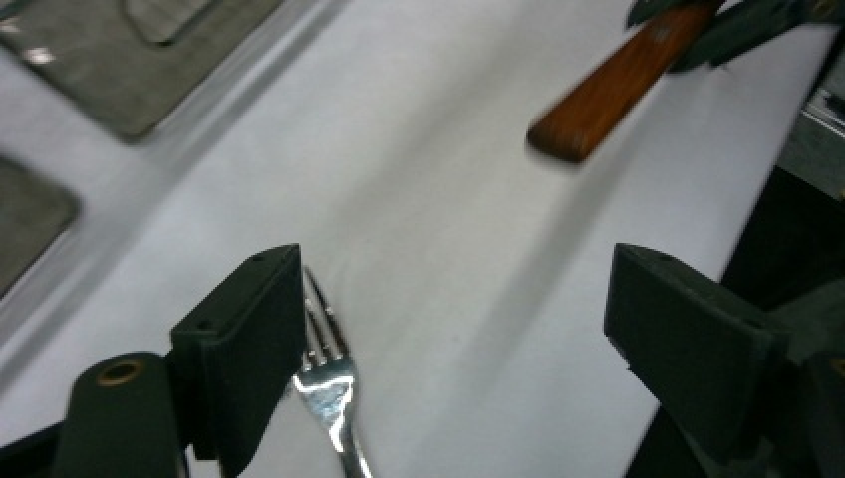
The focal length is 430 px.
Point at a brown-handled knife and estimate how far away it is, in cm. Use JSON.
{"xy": [570, 130], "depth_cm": 11.3}
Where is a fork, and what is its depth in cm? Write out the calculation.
Pixel: (327, 377)
Edges: (309, 271), (335, 450)
Apparent size = sqrt((335 - 309)**2 + (450 - 271)**2) = 181 px
Actual size ~ 7.2 cm
Depth = focal length * actual size / apparent size = 430 * 7.2 / 181 = 17.1 cm
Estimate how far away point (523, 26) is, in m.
0.227
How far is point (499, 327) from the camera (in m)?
0.187
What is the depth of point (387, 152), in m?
0.202
